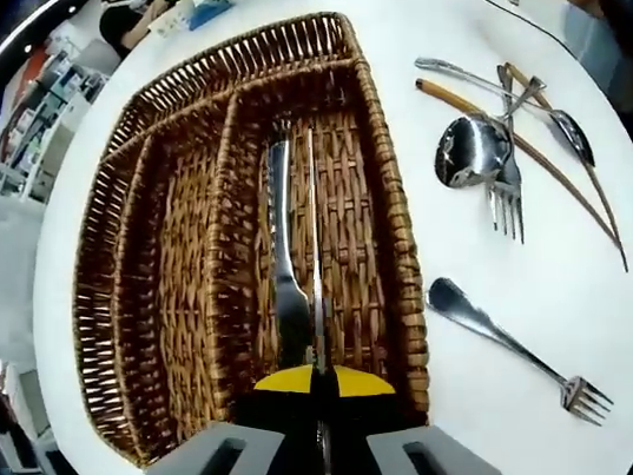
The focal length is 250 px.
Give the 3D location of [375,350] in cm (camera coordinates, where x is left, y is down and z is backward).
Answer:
(-3.1, 5.9, -11.9)

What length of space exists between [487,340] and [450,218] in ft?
0.24

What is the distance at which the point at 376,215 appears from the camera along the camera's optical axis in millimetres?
137

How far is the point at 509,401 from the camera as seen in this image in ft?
0.30

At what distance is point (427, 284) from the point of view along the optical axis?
4.92 inches

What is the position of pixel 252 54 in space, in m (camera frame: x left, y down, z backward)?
(0.063, -0.176, -0.187)

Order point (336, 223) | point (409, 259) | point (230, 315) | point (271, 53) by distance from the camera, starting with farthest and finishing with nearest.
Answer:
point (271, 53), point (336, 223), point (230, 315), point (409, 259)

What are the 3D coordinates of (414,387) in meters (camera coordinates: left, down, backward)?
(-0.033, 0.051, -0.069)

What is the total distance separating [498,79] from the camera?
0.491 ft

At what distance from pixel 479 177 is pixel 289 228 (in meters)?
0.12

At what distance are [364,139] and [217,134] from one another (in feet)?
0.37

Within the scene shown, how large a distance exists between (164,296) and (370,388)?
0.15 meters

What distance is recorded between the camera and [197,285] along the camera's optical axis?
0.15 metres

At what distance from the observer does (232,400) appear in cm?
9.5

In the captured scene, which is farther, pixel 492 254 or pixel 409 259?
pixel 492 254

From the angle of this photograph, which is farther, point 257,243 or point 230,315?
point 257,243

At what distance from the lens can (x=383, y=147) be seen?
0.10 m

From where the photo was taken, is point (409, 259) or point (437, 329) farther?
point (437, 329)

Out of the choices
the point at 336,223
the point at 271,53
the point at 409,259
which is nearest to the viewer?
the point at 409,259

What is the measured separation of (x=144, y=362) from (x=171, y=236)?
9.6cm

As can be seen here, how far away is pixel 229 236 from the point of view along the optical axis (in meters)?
0.12

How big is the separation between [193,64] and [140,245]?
0.18 meters

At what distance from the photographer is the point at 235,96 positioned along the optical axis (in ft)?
0.45
